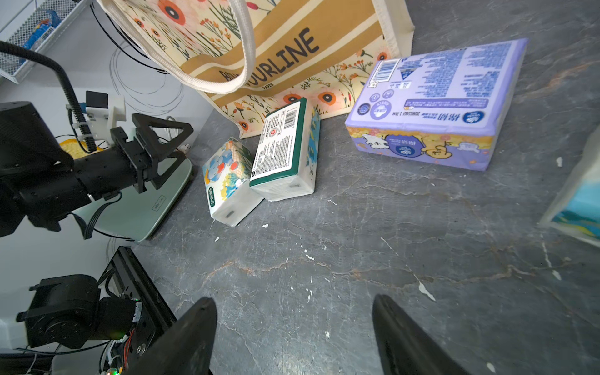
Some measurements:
Sorting objects by depth in ascending order, with depth measured from the camera, which comes last, the purple pack at pixel (428, 113) or the elephant tissue pack at pixel (228, 168)?
A) the purple pack
B) the elephant tissue pack
Answer: B
If you cut the photo vertically between the purple pack at pixel (428, 113) and the elephant tissue pack at pixel (228, 168), would the elephant tissue pack at pixel (228, 168) be on the right-hand piece?
A) yes
B) no
Answer: B
If I add a logo on one half, which half keeps it off the purple pack at pixel (428, 113), left or right?
A) left
B) right
Answer: A
Hit the canvas bag at pixel (209, 48) from its left side, as seen in the image: would it move toward the picture's middle?
A) no
B) yes
Answer: B
Towing the purple pack at pixel (428, 113) and the elephant tissue pack at pixel (228, 168) away from the lens together, is the elephant tissue pack at pixel (228, 168) the trailing one?
A) yes
B) no
Answer: B
